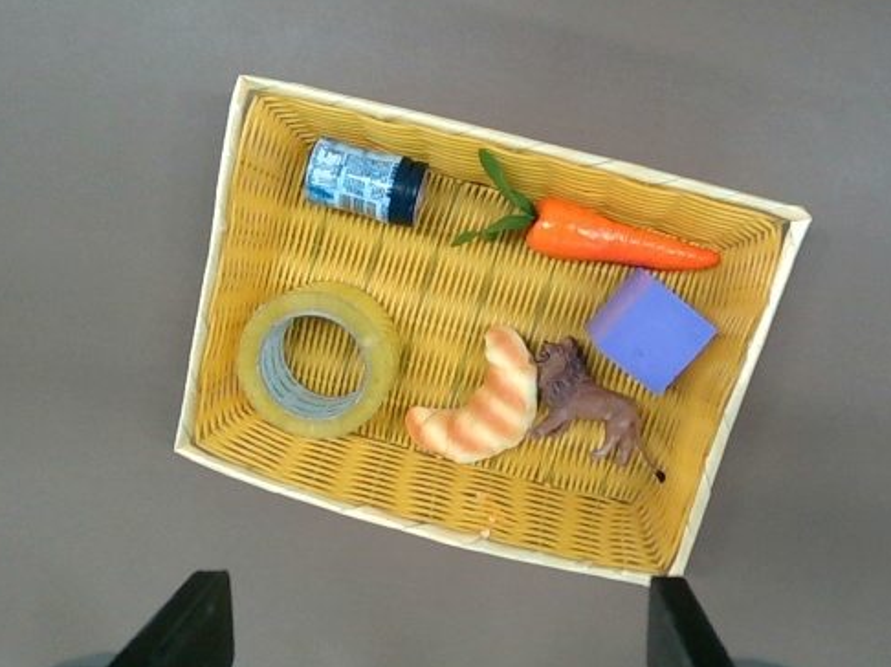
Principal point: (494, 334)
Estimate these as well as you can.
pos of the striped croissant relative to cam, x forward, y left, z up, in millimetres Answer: (532, -1, -63)
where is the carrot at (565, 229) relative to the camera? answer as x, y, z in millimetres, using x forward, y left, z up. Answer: (500, -50, 74)
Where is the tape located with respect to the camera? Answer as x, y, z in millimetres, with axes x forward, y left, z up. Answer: (527, 147, -56)
